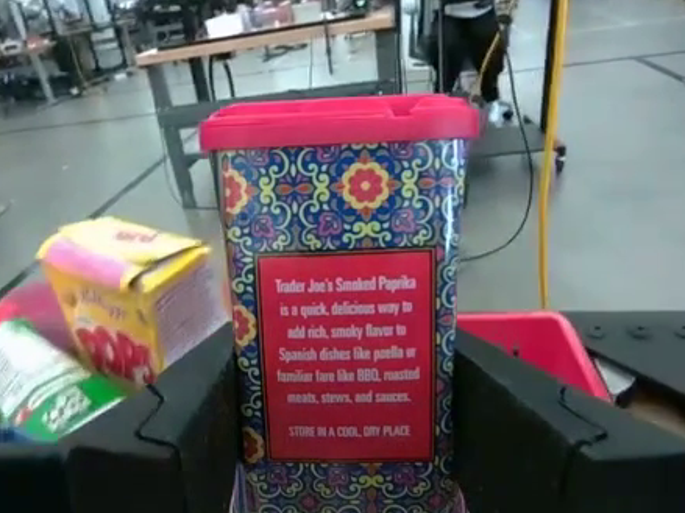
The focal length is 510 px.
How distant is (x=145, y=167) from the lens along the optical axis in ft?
11.14

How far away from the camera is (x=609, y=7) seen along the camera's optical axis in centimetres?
602.0

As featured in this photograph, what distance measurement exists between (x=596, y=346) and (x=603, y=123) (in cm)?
323.3

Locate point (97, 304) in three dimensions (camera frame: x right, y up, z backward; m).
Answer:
(-0.103, -0.020, -0.200)

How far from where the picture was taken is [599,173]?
2.52m

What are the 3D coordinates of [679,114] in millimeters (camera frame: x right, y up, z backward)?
(1892, 806, -3076)

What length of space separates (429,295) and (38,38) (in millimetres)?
6343

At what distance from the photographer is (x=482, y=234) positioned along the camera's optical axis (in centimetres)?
210.7

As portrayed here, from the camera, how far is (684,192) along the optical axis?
226.3cm

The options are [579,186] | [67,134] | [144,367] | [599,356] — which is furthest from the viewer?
[67,134]

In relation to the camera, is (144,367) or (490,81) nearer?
(144,367)

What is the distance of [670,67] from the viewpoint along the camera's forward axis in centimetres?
392.5

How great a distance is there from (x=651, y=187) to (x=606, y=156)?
39.5 centimetres

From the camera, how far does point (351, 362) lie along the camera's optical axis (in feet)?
0.28

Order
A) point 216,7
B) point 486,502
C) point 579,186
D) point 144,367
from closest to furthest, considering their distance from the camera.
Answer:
1. point 486,502
2. point 144,367
3. point 579,186
4. point 216,7

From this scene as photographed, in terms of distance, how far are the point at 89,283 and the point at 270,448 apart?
136 mm

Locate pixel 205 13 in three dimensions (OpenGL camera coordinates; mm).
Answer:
(-750, 1324, -2661)

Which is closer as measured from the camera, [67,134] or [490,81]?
[490,81]

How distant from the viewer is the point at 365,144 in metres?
0.08

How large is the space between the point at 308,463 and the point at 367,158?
0.05 m

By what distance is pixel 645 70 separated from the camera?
395.6 centimetres

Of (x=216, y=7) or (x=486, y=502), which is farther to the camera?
(x=216, y=7)

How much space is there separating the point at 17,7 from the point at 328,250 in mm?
6205
